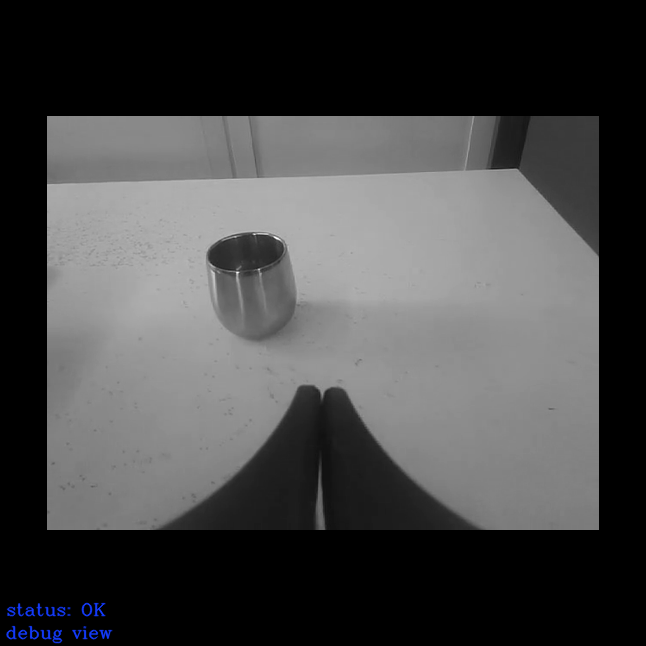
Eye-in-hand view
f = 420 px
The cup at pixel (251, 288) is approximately 7.4 cm in width.
